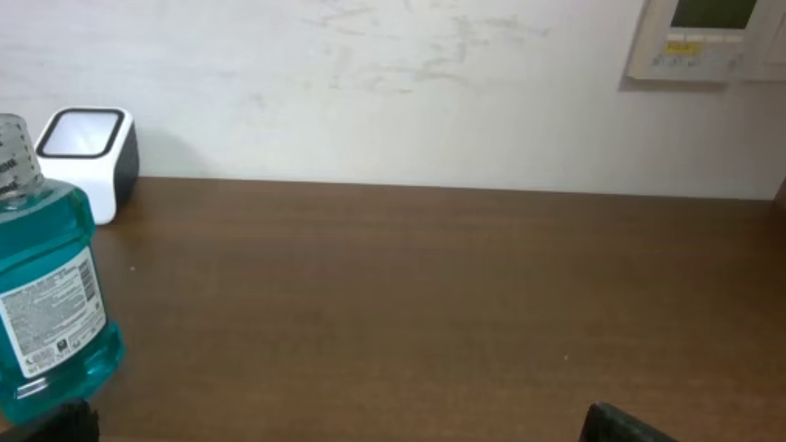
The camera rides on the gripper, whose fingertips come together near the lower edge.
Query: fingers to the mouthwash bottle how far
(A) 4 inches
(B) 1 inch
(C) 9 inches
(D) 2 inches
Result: (C)
